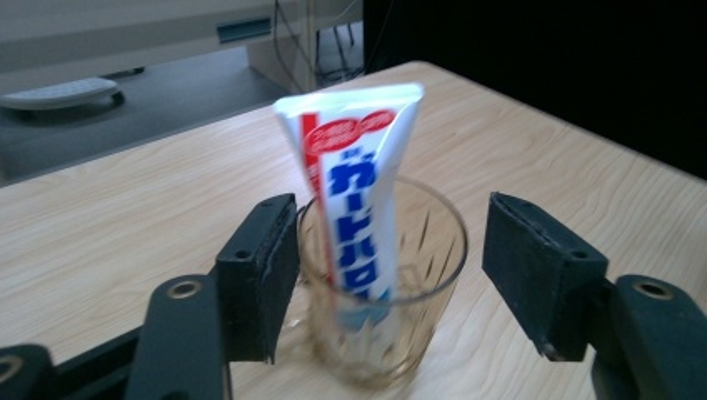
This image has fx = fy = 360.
Q1. What's the distance from my viewpoint to the tube near (354, 182)? (in millimeters)
A1. 139

Q2. What's the distance from my viewpoint to the spot at pixel (47, 95)? (in millimeters)
A2. 1440

Q3. What's the distance from my viewpoint to the spot at pixel (49, 65)? (in millimeters)
A3. 1037

